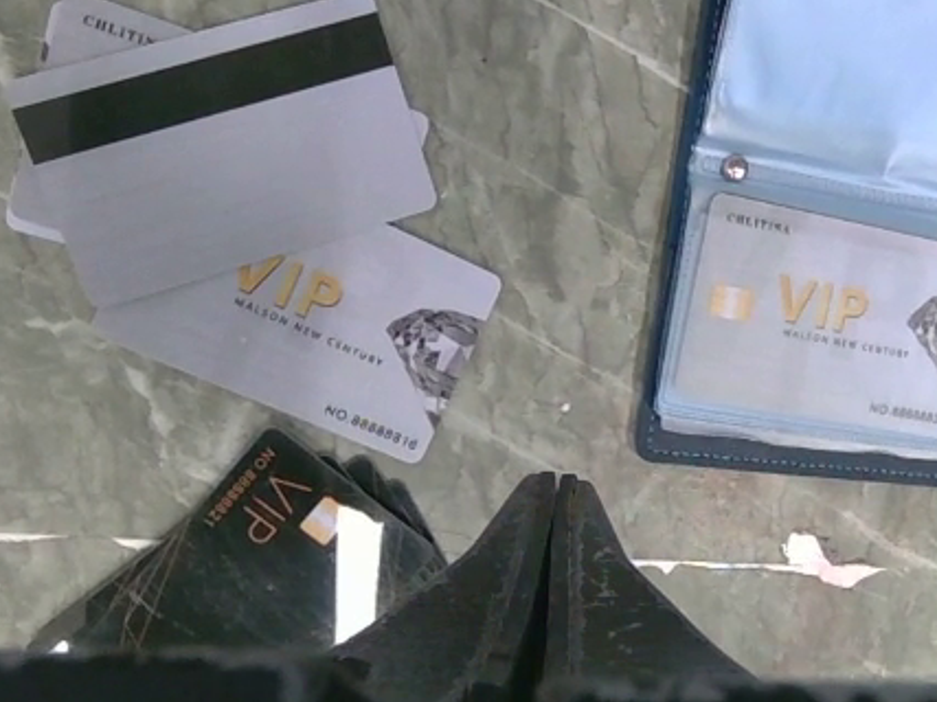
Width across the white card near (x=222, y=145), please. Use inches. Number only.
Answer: 2.1
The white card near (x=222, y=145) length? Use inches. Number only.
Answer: 3.4
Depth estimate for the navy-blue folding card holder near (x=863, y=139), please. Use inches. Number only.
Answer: 9.9
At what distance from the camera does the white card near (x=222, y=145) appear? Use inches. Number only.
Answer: 8.8
